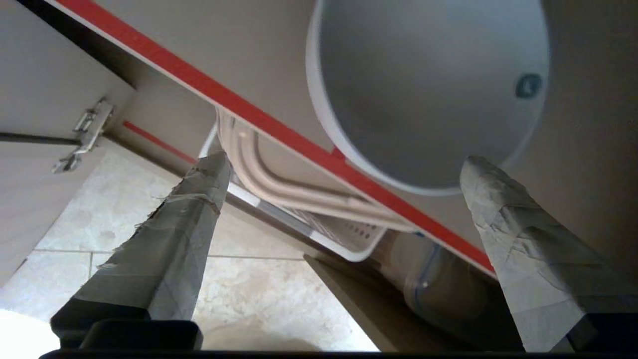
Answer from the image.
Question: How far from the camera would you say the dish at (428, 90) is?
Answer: 17.7 centimetres

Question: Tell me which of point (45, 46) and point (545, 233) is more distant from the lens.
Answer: point (45, 46)

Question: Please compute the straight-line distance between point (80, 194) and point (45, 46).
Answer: 38.6 centimetres

